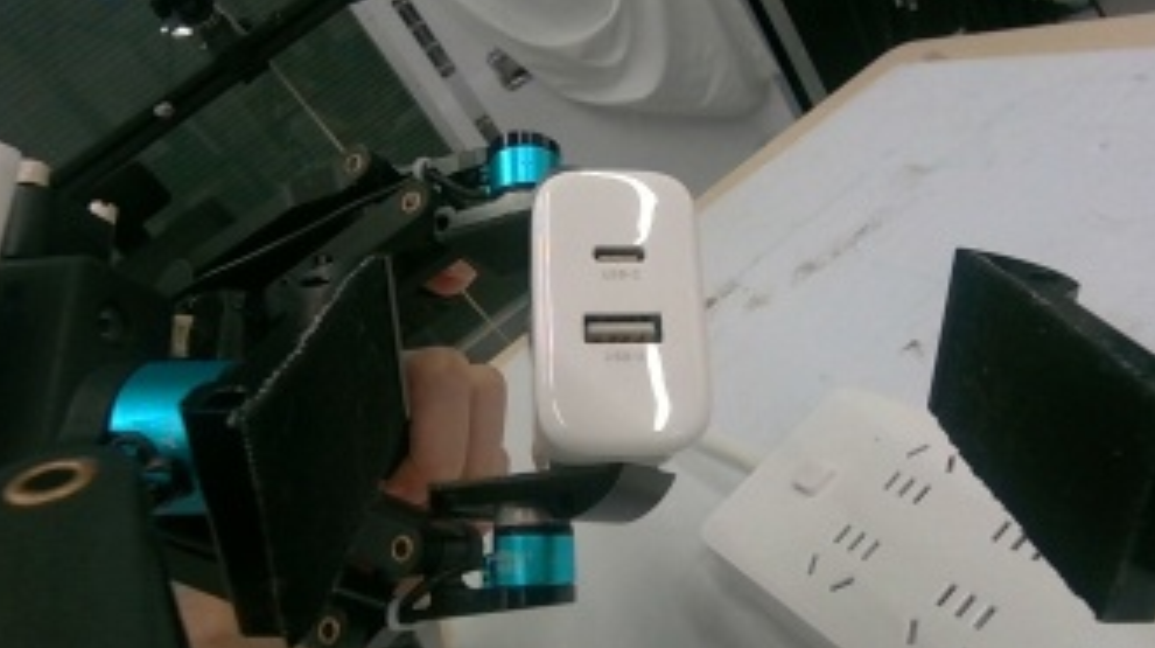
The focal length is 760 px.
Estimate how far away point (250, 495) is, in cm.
7.5
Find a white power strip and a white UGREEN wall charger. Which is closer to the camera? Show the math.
White power strip: at (862, 527), depth ~ 24.6 cm
White UGREEN wall charger: at (617, 260), depth ~ 11.9 cm
Comparison: 11.9 < 24.6
Closer: white UGREEN wall charger
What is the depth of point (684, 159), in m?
1.97
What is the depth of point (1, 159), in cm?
12.5
